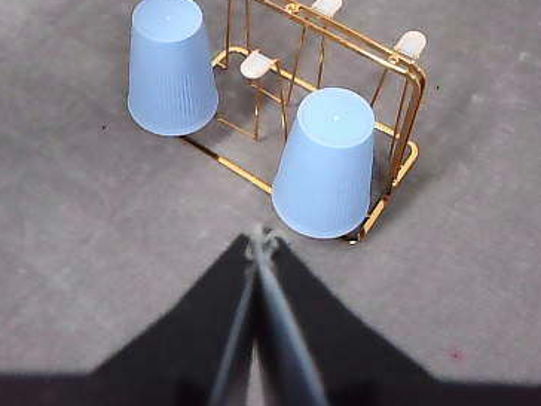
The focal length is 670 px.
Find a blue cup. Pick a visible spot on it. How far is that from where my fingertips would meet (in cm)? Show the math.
Where the fingertips would meet: pixel (263, 249), depth ≈ 13.4 cm
Blue cup: pixel (171, 98), depth ≈ 55.4 cm
Forward = object depth − fingertip depth = 55.4 − 13.4 = 42.0 cm
Right of the fingertips ≈ -7.7 cm
Down from the fingertips ≈ -4.3 cm
Total distance = √(forward² + right² + down²) = √(42.0² + (-7.7)² + (-4.3)²) = 42.9 cm
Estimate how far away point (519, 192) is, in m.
0.618
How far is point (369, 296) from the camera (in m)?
0.555
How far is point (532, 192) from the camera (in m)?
0.618
